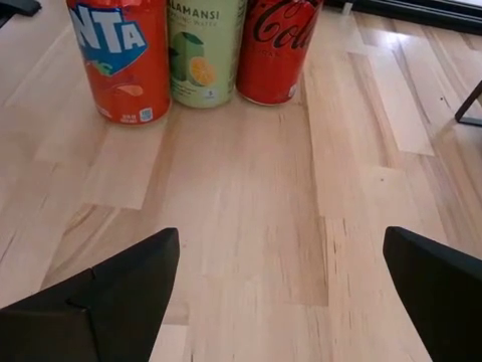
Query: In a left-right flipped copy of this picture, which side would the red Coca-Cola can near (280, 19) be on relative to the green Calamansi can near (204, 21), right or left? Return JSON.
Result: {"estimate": "left"}
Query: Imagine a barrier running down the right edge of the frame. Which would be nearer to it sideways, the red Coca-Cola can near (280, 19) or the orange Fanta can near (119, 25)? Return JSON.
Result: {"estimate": "the red Coca-Cola can"}
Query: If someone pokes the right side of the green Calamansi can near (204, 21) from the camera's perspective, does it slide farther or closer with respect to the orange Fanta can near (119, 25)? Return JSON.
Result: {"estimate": "closer"}
